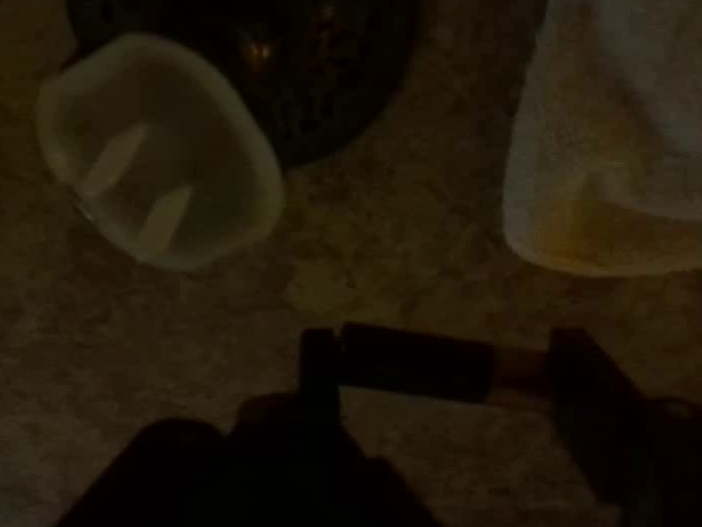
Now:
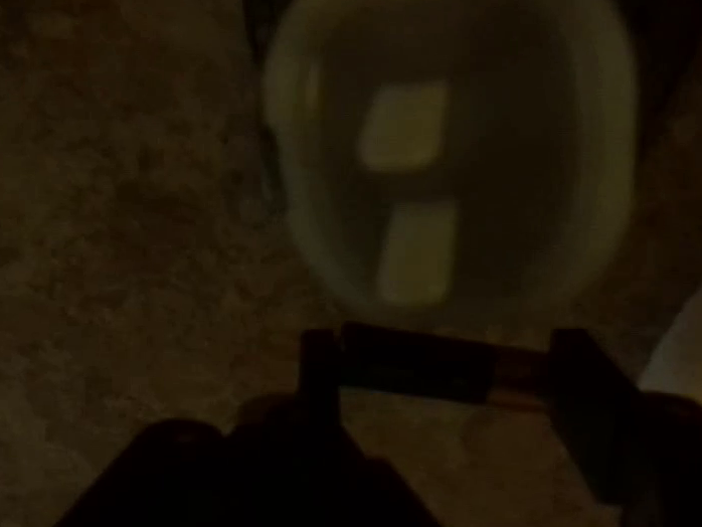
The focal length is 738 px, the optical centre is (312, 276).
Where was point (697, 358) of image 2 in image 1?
[529, 199]
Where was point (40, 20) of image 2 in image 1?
out of view
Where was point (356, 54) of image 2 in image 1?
[87, 126]
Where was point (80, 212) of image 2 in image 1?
[50, 261]
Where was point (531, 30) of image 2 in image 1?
[168, 79]
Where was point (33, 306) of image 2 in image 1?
[49, 343]
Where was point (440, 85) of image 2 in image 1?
[140, 127]
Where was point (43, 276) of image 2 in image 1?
[46, 318]
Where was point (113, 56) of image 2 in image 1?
[21, 141]
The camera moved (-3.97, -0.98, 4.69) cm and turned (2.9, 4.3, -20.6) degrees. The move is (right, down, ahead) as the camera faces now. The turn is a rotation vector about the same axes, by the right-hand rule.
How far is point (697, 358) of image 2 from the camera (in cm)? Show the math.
In image 1: (529, 199)
Lens distortion: small
Corrected for the turn = (529, 199) rotated by (-2.9, -4.3, 20.6) degrees = (477, 307)
Shift in x = 477 - 697 = -220 px
Pixels from centre = 477 - 312 = 165 px
Depth = (focal length · move right - pixels from centre · move ahead) / shift = (738 · (-3.97) - 165 · 4.69) / (-220) = (-2929.86 - 773.85) / (-220) = -3703.71 / (-220) = 16.8 cm
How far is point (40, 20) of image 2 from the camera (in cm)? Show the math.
In image 1: out of view, so can't triangulate
Depth by eye ≈ 17.3 cm
